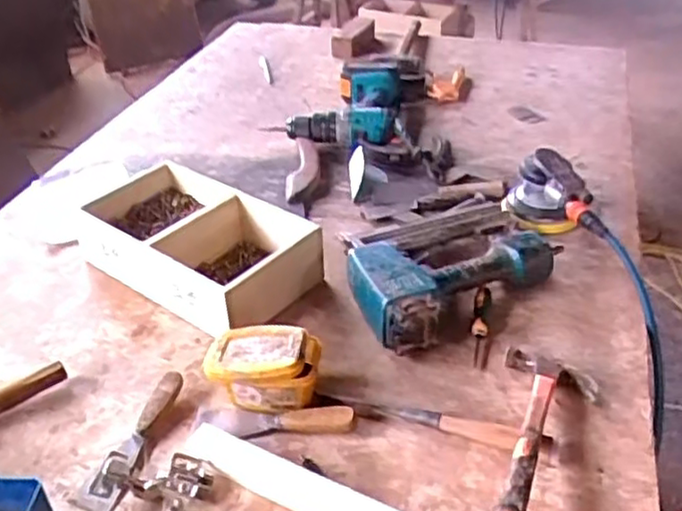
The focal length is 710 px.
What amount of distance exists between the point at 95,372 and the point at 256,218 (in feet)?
0.952

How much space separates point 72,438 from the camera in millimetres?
746

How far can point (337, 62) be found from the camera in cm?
162.2

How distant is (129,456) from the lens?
723mm

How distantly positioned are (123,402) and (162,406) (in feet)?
0.190

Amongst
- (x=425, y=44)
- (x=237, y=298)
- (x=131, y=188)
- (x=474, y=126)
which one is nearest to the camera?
(x=237, y=298)

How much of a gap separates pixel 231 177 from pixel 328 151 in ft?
0.573

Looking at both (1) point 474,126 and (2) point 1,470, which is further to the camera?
(1) point 474,126

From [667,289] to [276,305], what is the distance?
5.745ft

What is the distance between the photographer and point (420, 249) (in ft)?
3.186

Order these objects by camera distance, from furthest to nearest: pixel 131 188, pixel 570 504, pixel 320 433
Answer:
pixel 131 188 → pixel 320 433 → pixel 570 504

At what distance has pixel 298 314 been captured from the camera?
2.869ft

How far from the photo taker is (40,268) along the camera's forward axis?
0.992m

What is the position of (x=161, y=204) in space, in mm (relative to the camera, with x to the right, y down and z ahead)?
(-263, -75, 1033)

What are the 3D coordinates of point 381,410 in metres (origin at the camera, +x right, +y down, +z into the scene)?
(0.043, 0.164, 0.747)

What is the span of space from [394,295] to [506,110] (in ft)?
2.396

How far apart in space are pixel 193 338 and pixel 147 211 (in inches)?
9.78

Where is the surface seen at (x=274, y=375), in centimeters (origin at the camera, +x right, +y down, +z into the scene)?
(-6.7, 12.1, 71.5)

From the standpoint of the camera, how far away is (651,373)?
78.6cm

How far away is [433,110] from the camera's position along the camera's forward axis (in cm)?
137.6

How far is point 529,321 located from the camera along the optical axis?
865 millimetres

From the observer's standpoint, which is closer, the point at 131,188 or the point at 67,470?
the point at 67,470

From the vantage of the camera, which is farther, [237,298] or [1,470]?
[237,298]
